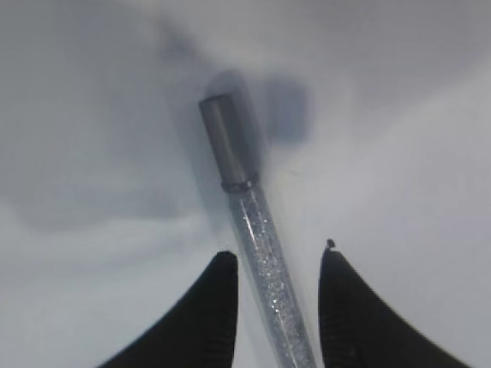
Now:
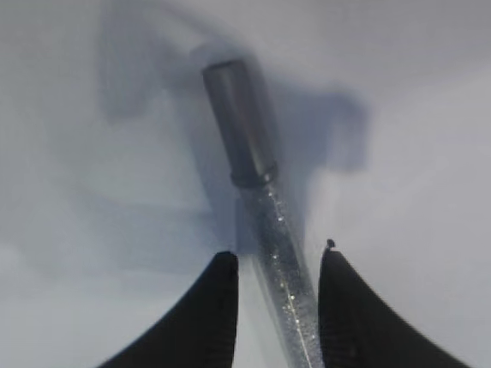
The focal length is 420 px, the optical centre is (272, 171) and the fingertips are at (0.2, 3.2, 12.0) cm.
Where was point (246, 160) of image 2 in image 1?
[233, 172]
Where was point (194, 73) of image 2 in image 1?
[193, 103]
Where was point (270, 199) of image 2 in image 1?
[252, 202]
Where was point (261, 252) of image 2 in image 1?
[250, 247]
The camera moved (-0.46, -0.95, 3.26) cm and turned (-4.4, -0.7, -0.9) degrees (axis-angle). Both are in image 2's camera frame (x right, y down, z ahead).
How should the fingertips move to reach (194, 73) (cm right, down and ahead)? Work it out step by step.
In image 1: (193, 103)
Lens distortion: small
Without the rotation = (193, 103) rotated by (4.4, 0.7, 0.9) degrees = (198, 68)
Shift in y = 68 - 73 = -5 px, too small to triangulate
Depth by eye ≈ 11.5 cm
Right of the camera = (x - centre x) · depth / focal length = (194 - 272) · 11.5 / 420 = -2.1 cm
Down from the camera = (y - centre y) · depth / focal length = (73 - 171) · 11.5 / 420 = -2.7 cm
From the fingertips = (right, down, depth) - fingertips = (-2.1, -2.7, 11.5) - (0.2, 3.2, 12.0) = (-2.3, -5.9, -0.5) cm
Would closing now pinch that exact spot? no
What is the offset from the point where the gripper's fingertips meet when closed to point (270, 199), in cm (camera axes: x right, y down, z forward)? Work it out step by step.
In image 1: (252, 202)
Lens distortion: small
Without the rotation = (252, 202) rotated by (4.4, 0.7, 0.9) degrees = (257, 169)
Shift in y = 169 - 199 = -30 px
Pixels from centre = 169 - 171 = -2 px
Depth = (focal length · move down - pixels from centre · move ahead) / shift = (420 · (-0.95) - (-2) · 3.26) / (-30) = (-399 - (-6.52)) / (-30) = -392.48 / (-30) = 13.1 cm
Right of the camera = (x - centre x) · depth / focal length = (270 - 272) · 13.1 / 420 = -0.1 cm
Down from the camera = (y - centre y) · depth / focal length = (199 - 171) · 13.1 / 420 = 0.9 cm
From the fingertips = (right, down, depth) - fingertips = (-0.1, 0.9, 13.1) - (0.2, 3.2, 12.0) = (-0.3, -2.3, 1.1) cm
Would closing now pinch that exact spot? no
